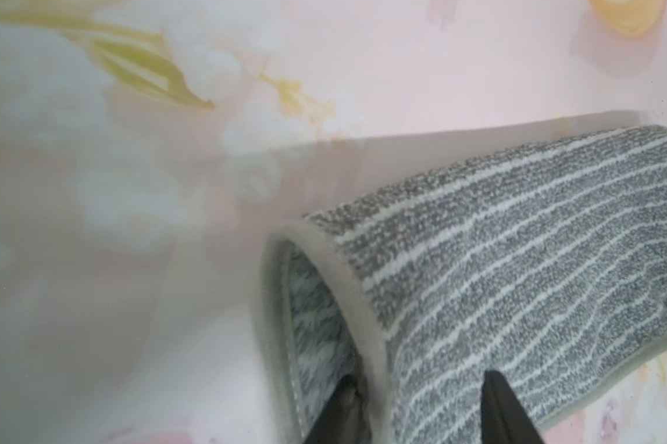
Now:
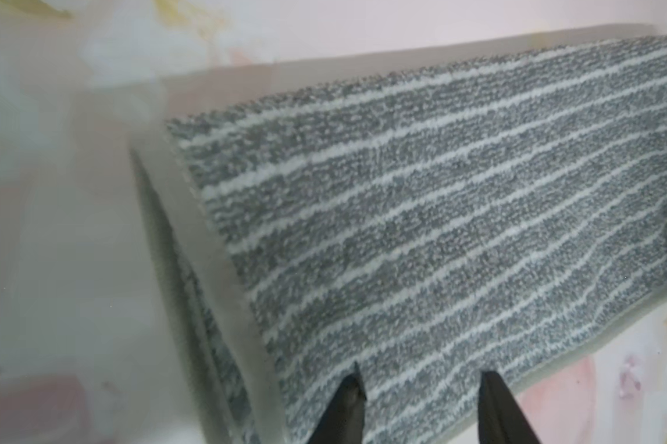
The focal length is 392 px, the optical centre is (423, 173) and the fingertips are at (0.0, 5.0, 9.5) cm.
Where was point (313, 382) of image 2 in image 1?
out of view
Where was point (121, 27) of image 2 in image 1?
[251, 114]
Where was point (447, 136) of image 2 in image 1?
[509, 217]
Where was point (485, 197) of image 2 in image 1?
[524, 267]
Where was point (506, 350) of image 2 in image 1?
[529, 400]
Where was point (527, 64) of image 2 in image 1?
[562, 153]
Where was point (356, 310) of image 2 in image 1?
[437, 376]
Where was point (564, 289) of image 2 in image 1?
[578, 348]
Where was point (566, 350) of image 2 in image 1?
[572, 399]
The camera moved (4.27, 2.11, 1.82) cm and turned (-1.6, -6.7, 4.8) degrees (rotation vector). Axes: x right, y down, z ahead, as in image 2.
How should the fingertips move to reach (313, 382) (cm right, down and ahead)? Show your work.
Same point in image 1: out of view, so can't triangulate
Depth ≈ 12.2 cm
Right of the camera ≈ -3.4 cm
Down from the camera ≈ 6.1 cm
From the fingertips = (right, down, depth) - fingertips = (-3.4, 6.1, 12.2) - (0.0, 5.0, 9.5) = (-3.4, 1.1, 2.7) cm
Between the fingers? no
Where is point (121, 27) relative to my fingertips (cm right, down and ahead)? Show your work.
Same point in image 1: (251, 114)
Lens distortion: small
Corrected for the turn = (251, 114) rotated by (1.6, 6.7, -4.8) degrees = (298, 118)
Shift in x = 298 - 121 = 177 px
Pixels from centre = 298 - 423 = -125 px
Depth = (focal length · move right - pixels from centre · move ahead) / shift = (392 · 4.27 - (-125) · 1.82) / 177 = (1673.84 - (-227.5)) / 177 = 1901.34 / 177 = 10.7 cm
Right of the camera ≈ -8.2 cm
Down from the camera ≈ -3.8 cm
From the fingertips = (right, down, depth) - fingertips = (-8.2, -3.8, 10.7) - (0.0, 5.0, 9.5) = (-8.2, -8.8, 1.2) cm
Between the fingers? no
